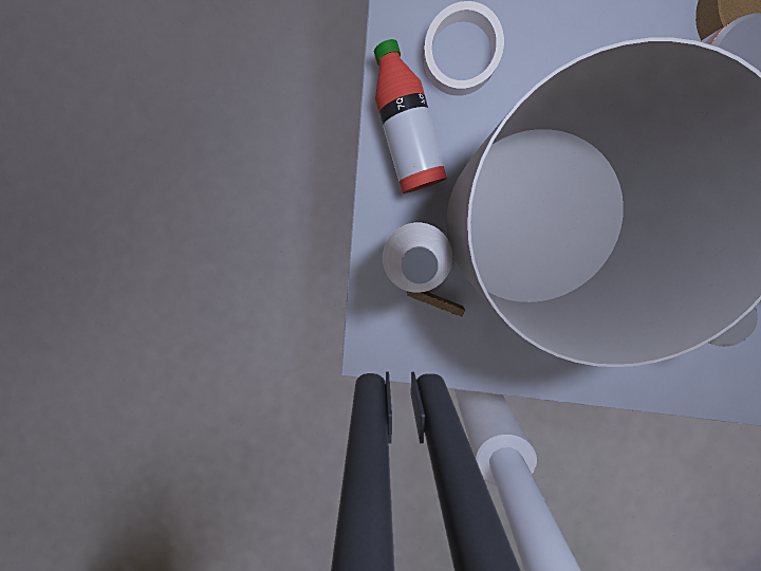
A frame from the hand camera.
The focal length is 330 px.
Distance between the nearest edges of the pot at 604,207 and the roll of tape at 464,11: 7 cm
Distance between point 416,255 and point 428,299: 19 cm
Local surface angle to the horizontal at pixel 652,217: 87°
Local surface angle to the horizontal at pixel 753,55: 0°
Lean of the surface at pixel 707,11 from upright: 7°
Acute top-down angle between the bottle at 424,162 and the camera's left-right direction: 73°
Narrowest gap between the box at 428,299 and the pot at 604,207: 3 cm
